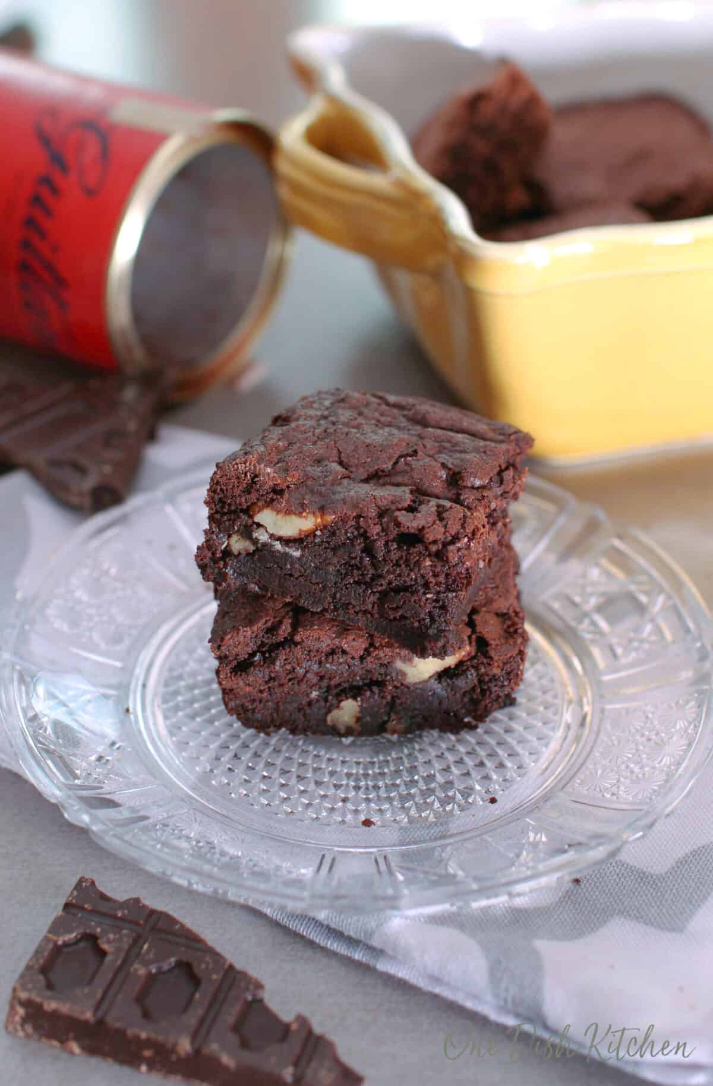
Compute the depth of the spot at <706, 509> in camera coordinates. Roughly 16.8 inches.
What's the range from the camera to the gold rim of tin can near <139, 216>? Roughly 16.8 inches.
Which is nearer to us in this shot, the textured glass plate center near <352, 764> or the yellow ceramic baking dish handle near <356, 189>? The textured glass plate center.
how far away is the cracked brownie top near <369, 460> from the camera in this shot Roughly 13.7 inches.
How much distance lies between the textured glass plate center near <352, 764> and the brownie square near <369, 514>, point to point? Roughly 2.1 inches.
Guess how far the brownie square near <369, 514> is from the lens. Roughly 13.2 inches.
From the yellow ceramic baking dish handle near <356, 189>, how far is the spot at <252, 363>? Roughly 3.3 inches.
